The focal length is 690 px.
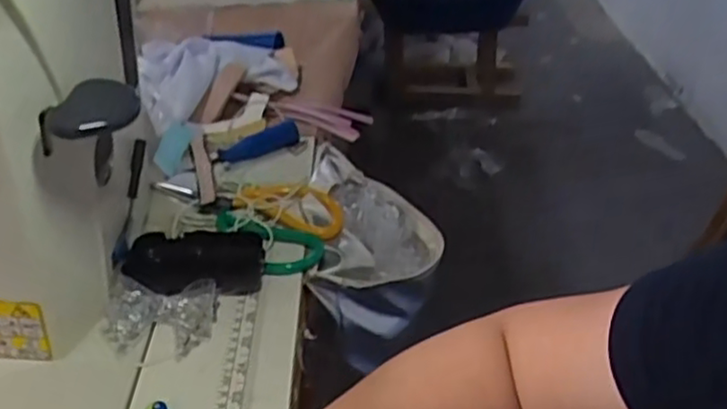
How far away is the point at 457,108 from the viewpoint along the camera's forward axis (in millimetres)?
2140

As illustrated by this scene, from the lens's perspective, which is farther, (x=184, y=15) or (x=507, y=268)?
(x=507, y=268)

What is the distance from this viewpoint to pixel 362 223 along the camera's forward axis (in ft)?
2.21

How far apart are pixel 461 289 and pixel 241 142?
1.05m

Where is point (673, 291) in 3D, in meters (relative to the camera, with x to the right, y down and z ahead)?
(0.143, 0.040, 0.319)

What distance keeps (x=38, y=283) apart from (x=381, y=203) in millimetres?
332

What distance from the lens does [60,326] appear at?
1.638 ft

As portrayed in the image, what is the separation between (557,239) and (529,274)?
119 mm

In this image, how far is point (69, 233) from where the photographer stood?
493 mm

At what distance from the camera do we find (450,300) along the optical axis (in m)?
1.65

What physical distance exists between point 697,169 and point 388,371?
166.7 cm

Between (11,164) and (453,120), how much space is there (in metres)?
1.78

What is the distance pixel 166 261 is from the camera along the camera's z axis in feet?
1.91

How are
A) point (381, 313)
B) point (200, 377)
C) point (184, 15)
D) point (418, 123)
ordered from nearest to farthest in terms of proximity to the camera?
point (200, 377) → point (381, 313) → point (184, 15) → point (418, 123)

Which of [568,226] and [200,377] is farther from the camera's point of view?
[568,226]

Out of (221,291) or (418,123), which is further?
(418,123)

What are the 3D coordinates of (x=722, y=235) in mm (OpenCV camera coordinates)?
(690, 59, 1330)

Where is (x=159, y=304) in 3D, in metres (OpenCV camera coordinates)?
(-0.163, 0.080, 0.552)

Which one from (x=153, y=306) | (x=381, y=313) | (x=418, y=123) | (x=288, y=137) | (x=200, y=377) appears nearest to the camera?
(x=200, y=377)

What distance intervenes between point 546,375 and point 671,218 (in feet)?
5.46

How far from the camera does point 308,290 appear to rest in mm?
590

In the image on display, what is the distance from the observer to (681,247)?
1868mm

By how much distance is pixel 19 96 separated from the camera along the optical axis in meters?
0.39
